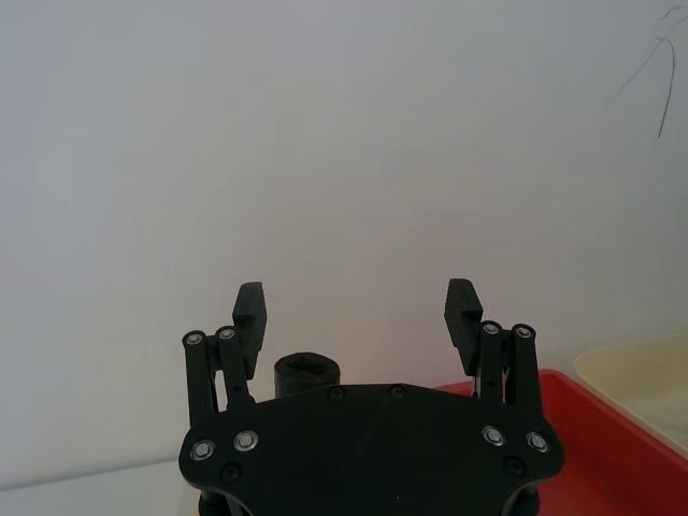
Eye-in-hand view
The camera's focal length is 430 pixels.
**Would you say the point at (479,483) lies more than 60 mm from where the camera is?**
yes

**What's the depth to the point at (360,140)?**
433 mm

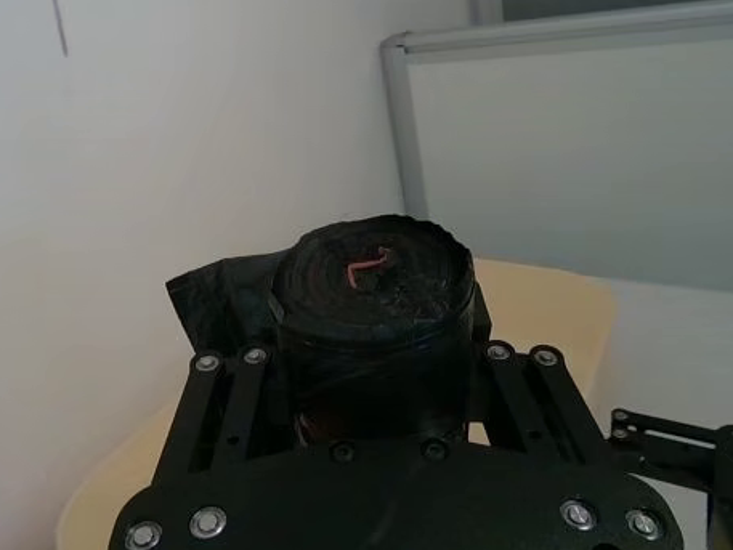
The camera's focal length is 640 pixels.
**Would you say the point at (344,366) lies more than 79 mm from where the camera is?**
yes

**What's the depth to the point at (490,485)?**
108 mm

